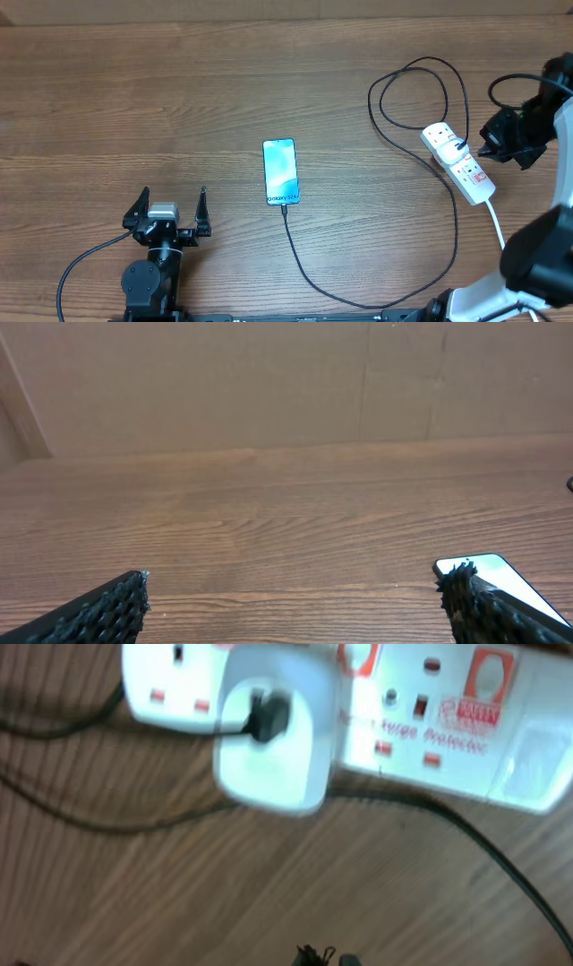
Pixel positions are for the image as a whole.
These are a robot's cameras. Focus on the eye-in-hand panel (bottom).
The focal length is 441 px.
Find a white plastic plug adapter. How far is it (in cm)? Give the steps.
Pixel: (274, 762)
Opposite edges: (219, 715), (337, 736)
Size in the image = √((337 − 219)² + (736 − 715)²) = 120 px
Real size ≈ 4.7 cm
Distance from the camera = focal length × real size ÷ size in the image = 441 × 4.7 ÷ 120 = 17.3 cm
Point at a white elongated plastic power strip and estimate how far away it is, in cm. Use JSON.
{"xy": [530, 708], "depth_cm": 18.3}
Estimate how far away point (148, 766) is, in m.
0.266
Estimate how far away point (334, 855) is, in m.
0.272
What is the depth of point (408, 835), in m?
0.255
